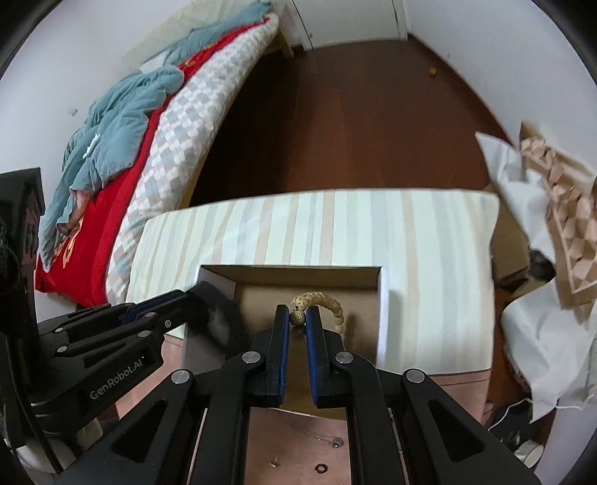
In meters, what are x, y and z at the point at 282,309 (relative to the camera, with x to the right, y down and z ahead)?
(-0.007, 0.029, 0.116)

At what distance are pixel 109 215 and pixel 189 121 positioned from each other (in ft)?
1.065

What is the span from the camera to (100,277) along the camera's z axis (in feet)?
1.104

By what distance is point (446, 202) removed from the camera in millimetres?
229

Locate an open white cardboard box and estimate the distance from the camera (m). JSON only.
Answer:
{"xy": [383, 299], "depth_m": 0.154}

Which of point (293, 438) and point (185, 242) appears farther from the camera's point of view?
point (185, 242)

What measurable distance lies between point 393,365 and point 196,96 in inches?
31.81

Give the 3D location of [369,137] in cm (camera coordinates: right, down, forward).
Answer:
(30.9, -49.5, 85.3)

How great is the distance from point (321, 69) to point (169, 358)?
5.679 feet

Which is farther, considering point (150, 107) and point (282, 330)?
point (150, 107)

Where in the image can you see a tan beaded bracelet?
(325,300)

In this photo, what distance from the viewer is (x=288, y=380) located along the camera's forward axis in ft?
0.716

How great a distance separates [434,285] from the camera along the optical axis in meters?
0.205

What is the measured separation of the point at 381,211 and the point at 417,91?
1.161 metres

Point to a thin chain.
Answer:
(325, 440)

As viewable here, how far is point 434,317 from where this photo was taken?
19.5 centimetres

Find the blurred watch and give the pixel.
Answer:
(224, 321)

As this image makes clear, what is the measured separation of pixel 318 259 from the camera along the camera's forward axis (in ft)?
0.848

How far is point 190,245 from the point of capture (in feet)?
1.097

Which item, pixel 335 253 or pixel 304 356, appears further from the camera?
pixel 335 253

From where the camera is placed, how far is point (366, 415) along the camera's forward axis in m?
0.047
